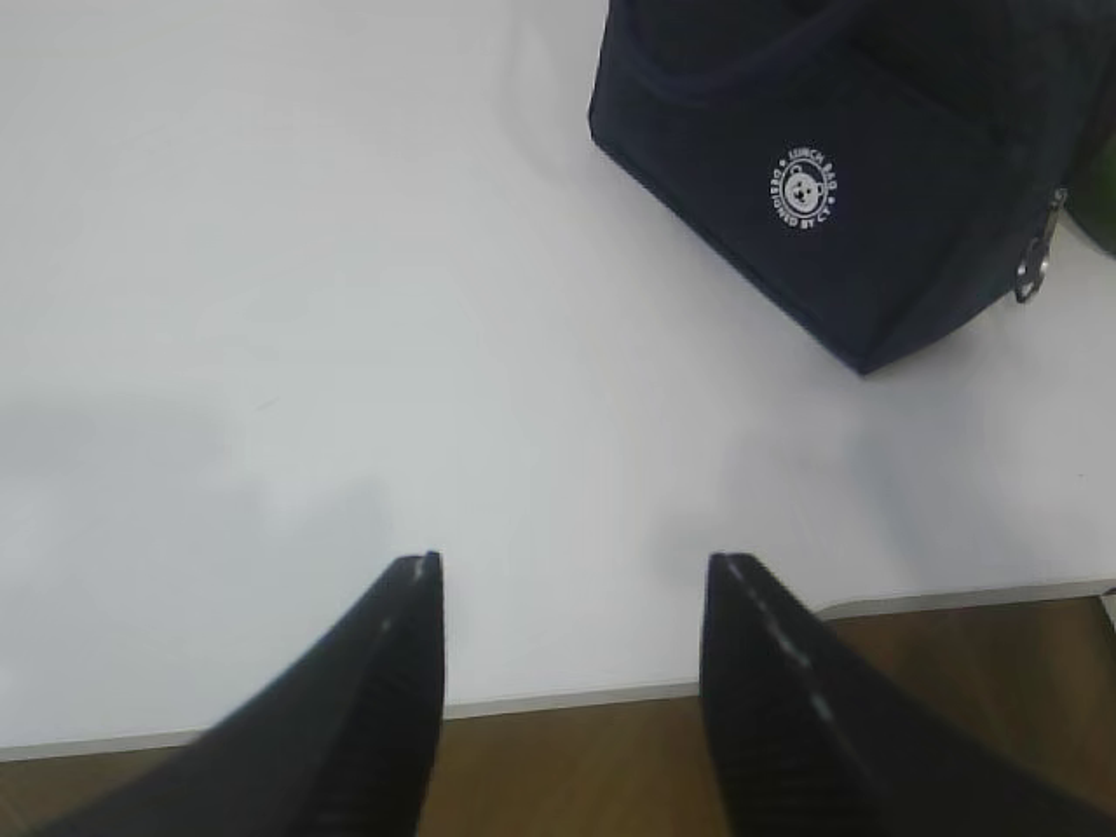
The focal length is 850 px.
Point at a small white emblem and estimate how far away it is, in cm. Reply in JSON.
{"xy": [804, 182], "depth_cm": 33.6}
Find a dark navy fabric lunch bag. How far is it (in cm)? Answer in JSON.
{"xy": [869, 152], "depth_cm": 30.7}
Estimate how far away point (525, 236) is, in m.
0.415
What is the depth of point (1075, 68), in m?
0.258
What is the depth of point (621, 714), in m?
0.282
